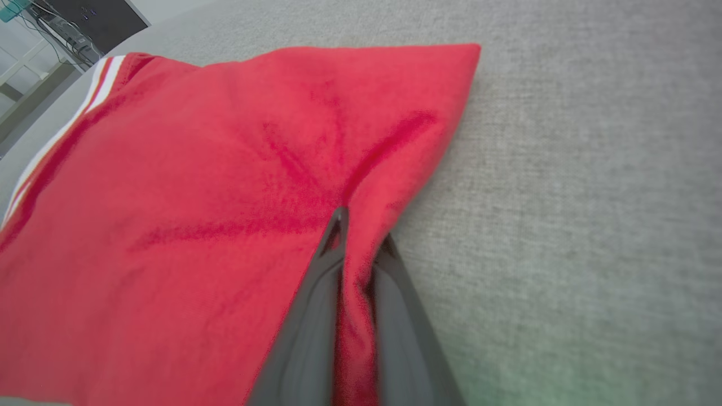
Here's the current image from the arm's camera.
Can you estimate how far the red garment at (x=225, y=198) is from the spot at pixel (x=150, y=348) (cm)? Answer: Around 5.3 cm, point to point.
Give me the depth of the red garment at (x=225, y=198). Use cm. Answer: Roughly 10.0 cm from the viewpoint.
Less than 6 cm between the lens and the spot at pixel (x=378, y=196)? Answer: Nope
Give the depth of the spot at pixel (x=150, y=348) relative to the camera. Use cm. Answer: Maybe 8.5 cm.
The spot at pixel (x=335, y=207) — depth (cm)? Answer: Maybe 9.5 cm.
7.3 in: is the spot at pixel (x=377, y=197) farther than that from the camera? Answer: Nope
